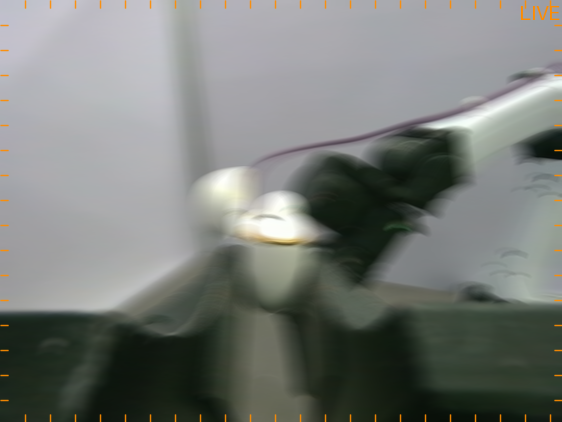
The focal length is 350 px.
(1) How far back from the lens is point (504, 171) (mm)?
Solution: 690 mm
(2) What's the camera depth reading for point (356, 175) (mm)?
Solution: 309 mm
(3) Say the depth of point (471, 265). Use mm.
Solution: 769 mm
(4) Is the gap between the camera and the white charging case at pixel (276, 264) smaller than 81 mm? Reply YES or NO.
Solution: NO
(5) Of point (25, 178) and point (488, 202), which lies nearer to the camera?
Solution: point (25, 178)
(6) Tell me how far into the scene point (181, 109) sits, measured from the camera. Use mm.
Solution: 954 mm
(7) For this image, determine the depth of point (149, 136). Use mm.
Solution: 866 mm
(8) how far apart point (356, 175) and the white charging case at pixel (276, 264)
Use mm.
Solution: 219 mm
